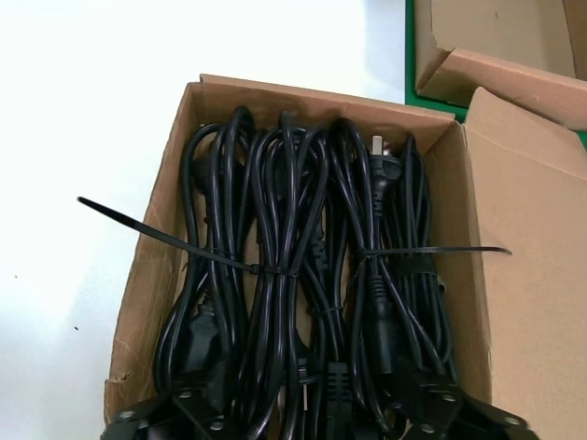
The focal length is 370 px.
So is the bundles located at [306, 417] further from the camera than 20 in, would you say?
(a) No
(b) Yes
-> (a)
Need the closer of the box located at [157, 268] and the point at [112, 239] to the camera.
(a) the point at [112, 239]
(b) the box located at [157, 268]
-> (b)
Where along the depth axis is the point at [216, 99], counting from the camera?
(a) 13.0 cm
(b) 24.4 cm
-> (b)
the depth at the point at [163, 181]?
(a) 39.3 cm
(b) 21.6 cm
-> (b)
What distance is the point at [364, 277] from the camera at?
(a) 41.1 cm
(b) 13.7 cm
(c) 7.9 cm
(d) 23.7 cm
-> (d)
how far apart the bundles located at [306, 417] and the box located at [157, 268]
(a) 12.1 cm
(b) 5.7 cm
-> (a)
